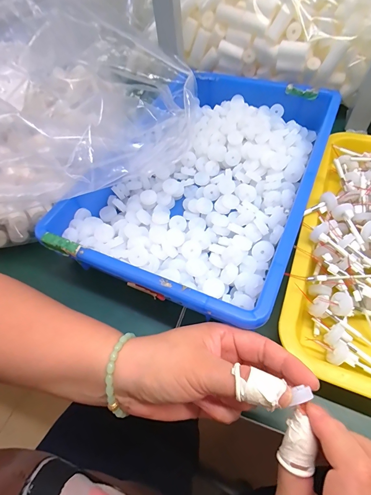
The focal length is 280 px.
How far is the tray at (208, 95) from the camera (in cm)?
35.5
